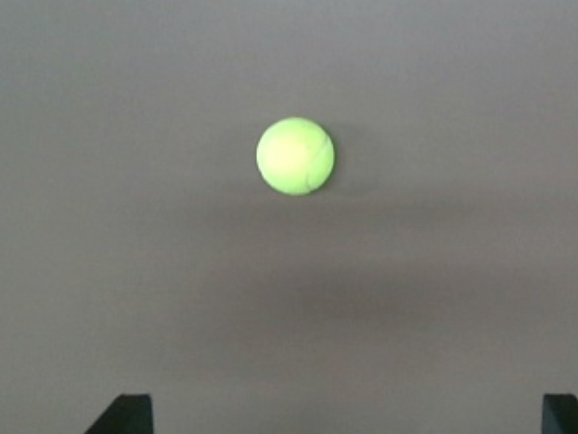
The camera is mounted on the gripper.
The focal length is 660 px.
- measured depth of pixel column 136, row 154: 0.623 meters.
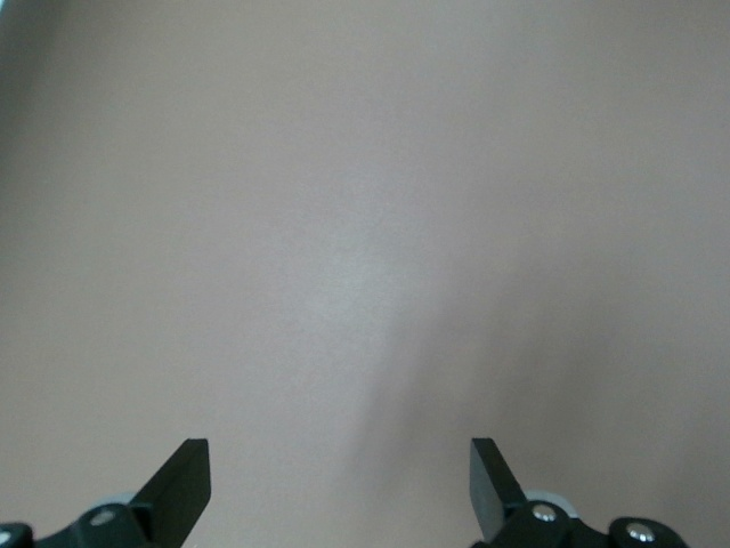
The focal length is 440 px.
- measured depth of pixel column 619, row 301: 0.325 meters.
